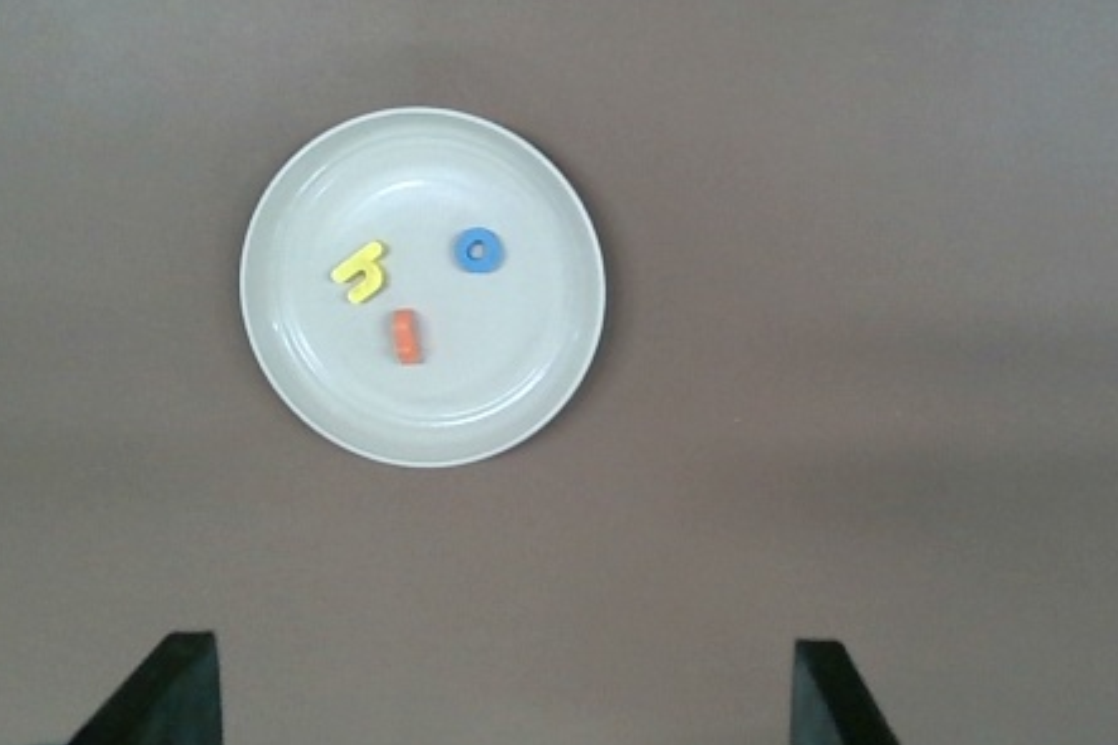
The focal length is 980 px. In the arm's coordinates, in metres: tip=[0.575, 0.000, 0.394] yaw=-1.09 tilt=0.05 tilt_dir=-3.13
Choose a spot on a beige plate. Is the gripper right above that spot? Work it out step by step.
Beige plate: pixel (422, 286)
Going straight down, the gripper lands at: (568, 301)
Error right in the picture ≈ -0.082 m
Error up in the picture ≈ 0.009 m
Picture right, in the arm's axes = (cos(yaw), sin(yaw)) = (cos(-1.09), sin(-1.09)) = (0.462, -0.887)
Picture up, in the arm's axes = (-sin(yaw), cos(yaw)) = (0.887, 0.462)
Move = error right × picture right + error up × picture up = -0.082 × (0.462, -0.887) + 0.009 × (0.887, 0.462) = (-0.030, 0.077) m
New position = tip + move = (0.575, 0.000) + (-0.030, 0.077) = (0.545, 0.077) m
Distance to move = √((-0.030)² + 0.077²) = 0.083 m
Lined up (within 0.02 m)? 0.083 ≥ 0.02, so no
